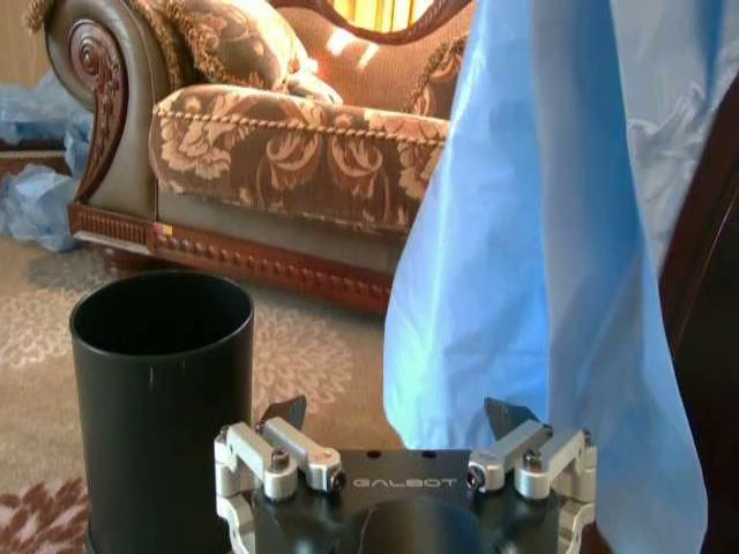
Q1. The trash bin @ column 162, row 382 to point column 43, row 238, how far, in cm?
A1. 114.4cm

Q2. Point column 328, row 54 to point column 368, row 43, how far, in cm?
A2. 19.2cm

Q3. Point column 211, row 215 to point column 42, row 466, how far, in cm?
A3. 57.9cm

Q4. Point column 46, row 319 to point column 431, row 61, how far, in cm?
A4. 135.3cm

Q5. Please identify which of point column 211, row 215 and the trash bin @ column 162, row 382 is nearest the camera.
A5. the trash bin @ column 162, row 382

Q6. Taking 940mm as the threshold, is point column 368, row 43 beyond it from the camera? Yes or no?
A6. yes

